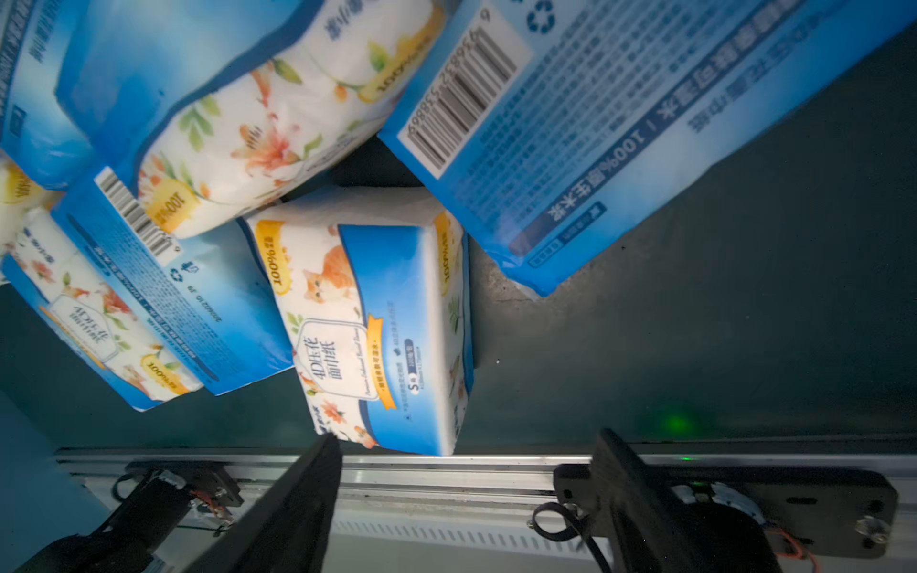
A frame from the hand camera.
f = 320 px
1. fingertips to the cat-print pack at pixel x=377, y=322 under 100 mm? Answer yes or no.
Yes.
